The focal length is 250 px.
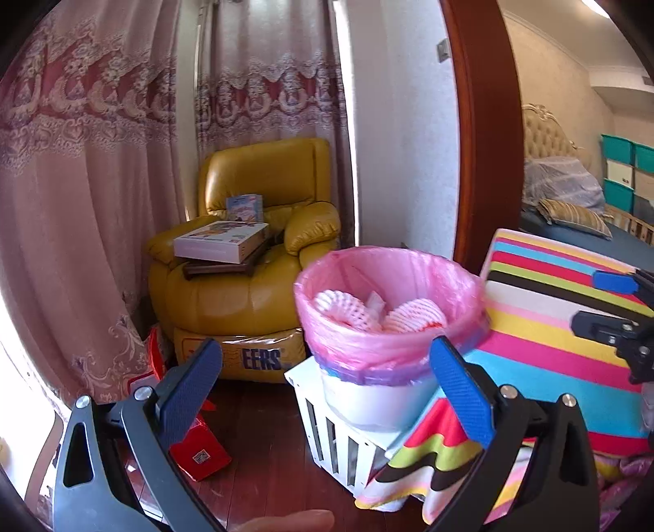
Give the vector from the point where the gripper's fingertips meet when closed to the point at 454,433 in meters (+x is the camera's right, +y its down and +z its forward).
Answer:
(0.136, 0.140, 0.069)

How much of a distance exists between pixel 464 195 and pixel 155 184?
57.32 inches

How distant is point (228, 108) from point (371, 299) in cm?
176.7

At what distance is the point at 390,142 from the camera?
1.389 m

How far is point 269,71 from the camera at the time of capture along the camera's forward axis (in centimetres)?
135.0

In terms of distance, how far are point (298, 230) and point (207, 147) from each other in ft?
3.857

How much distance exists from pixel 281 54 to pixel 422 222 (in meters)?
1.508

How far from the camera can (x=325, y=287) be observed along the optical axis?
396 millimetres

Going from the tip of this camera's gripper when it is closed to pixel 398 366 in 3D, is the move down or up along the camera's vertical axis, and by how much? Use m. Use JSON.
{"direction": "down", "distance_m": 0.064}

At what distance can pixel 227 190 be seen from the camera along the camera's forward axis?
1.382 metres

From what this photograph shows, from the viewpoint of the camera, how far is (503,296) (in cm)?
31.7

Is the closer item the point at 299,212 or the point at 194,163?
the point at 299,212

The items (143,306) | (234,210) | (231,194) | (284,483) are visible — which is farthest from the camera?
(231,194)

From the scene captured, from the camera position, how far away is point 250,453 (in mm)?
706

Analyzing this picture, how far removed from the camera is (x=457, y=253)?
828 mm

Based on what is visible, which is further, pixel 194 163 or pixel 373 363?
pixel 194 163

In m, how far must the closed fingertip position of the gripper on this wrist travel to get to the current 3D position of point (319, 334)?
0.145

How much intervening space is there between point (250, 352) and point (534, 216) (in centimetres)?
182.7

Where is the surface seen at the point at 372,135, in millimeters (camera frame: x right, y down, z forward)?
(283, -821, 1385)

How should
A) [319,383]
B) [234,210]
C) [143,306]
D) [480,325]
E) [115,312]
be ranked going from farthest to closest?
[234,210] → [143,306] → [115,312] → [319,383] → [480,325]

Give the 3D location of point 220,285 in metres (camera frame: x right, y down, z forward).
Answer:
(-0.406, 0.064, 0.902)

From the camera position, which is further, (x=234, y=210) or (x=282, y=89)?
(x=282, y=89)

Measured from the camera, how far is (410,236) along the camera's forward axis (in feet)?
4.515

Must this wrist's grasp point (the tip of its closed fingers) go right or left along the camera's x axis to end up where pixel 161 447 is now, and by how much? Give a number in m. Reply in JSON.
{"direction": "left", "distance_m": 0.043}

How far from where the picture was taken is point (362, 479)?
41.5 centimetres

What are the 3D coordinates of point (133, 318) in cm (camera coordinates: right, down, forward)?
(-90.1, 22.9, 91.1)

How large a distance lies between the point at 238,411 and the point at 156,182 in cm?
122.0
